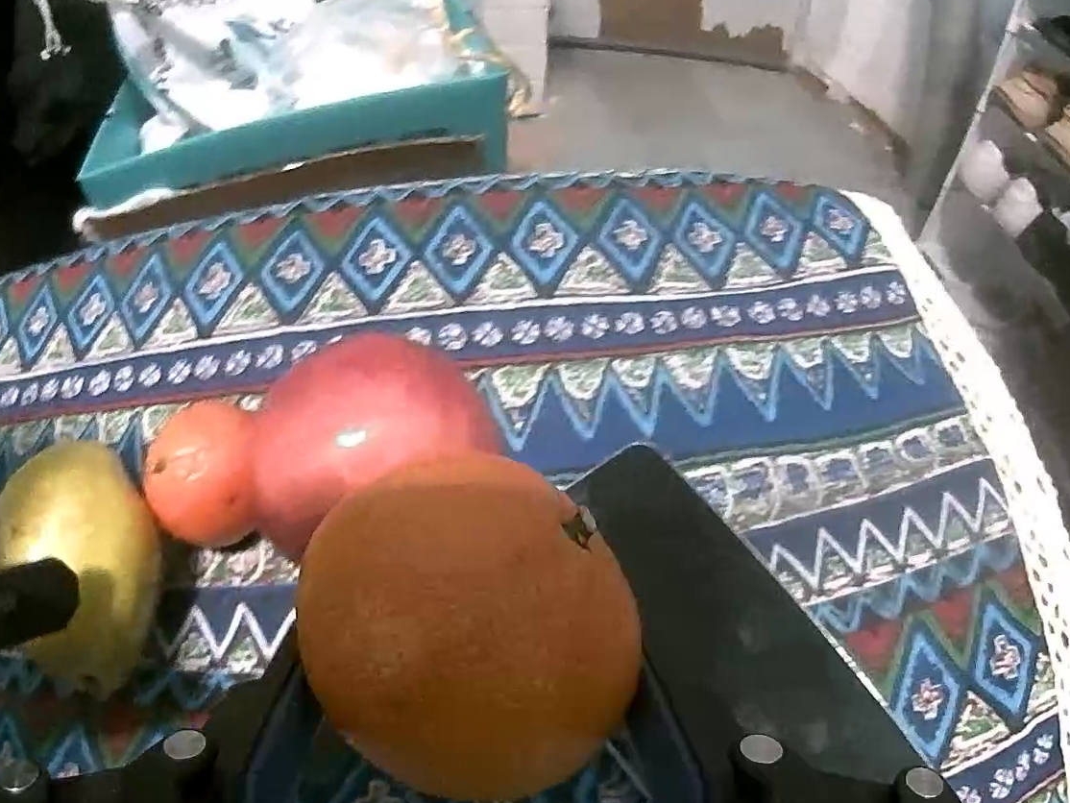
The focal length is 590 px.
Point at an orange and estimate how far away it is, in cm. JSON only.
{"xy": [468, 631], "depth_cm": 8.0}
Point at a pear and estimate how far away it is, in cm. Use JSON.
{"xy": [73, 505], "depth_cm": 14.3}
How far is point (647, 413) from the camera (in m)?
0.209
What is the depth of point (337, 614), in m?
0.088
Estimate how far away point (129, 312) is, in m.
0.232
